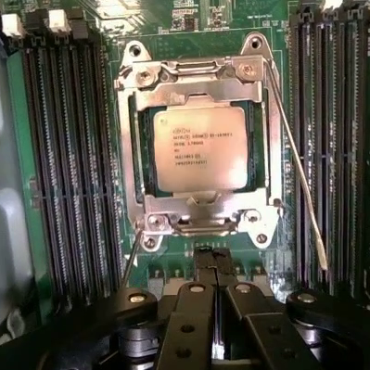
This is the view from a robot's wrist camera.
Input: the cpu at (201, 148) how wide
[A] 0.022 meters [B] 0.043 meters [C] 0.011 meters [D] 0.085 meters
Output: B
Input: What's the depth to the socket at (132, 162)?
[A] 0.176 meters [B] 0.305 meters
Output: A
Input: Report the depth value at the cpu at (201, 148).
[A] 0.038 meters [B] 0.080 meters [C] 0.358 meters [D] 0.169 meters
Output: D
